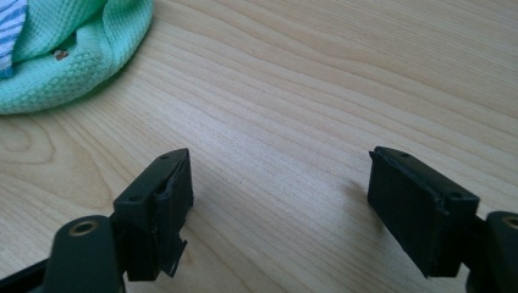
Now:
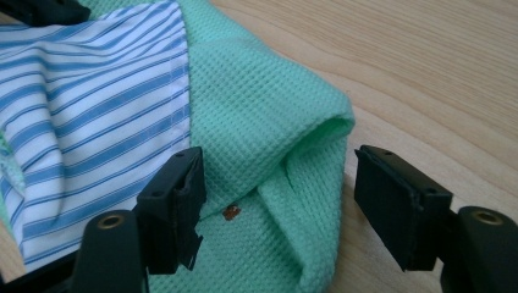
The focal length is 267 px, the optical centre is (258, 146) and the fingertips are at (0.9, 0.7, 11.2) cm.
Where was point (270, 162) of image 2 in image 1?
[85, 7]
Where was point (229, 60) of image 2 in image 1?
out of view
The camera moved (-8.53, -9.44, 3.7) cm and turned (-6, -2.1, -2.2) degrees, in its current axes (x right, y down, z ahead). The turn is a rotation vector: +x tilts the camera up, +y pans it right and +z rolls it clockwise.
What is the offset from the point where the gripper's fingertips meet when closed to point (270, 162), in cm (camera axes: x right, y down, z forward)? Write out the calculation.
Same point in image 1: (85, 7)
Lens distortion: small
With the camera's turn undone = (85, 7) rotated by (6, 2.1, 2.2) degrees = (94, -34)
Parallax in y = -34 − 162 = -196 px
Pixels from centre = -34 − 146 = -180 px
Depth = (focal length × move down − pixels from centre × move ahead) ÷ parallax = (267 × (-9.44) − (-180) × 3.7) ÷ (-196) = (-2520.48 − (-666)) ÷ (-196) = -1854.48 ÷ (-196) = 9.5 cm
Right of the camera = (x − centre x) × depth ÷ focal length = (270 − 258) × 9.5 ÷ 267 = 0.4 cm
Down from the camera = (y − centre y) × depth ÷ focal length = (162 − 146) × 9.5 ÷ 267 = 0.6 cm
Offset = (right, down, depth) − fingertips = (0.4, 0.6, 9.5) − (0.9, 0.7, 11.2) = (-0.5, -0.1, -1.7) cm
Would closing now pinch that exact spot? yes
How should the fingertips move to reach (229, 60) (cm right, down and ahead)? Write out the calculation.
Same point in image 1: out of view, so can't triangulate
Depth by eye ≈ 10.2 cm
Right of the camera = (x − centre x) × depth ÷ focal length = (229 − 258) × 10.2 ÷ 267 = -1.1 cm
Down from the camera = (y − centre y) × depth ÷ focal length = (60 − 146) × 10.2 ÷ 267 = -3.3 cm
Offset = (right, down, depth) − fingertips = (-1.1, -3.3, 10.2) − (0.9, 0.7, 11.2) = (-2.0, -4.0, -1.0) cm
Would closing now pinch that exact spot? no
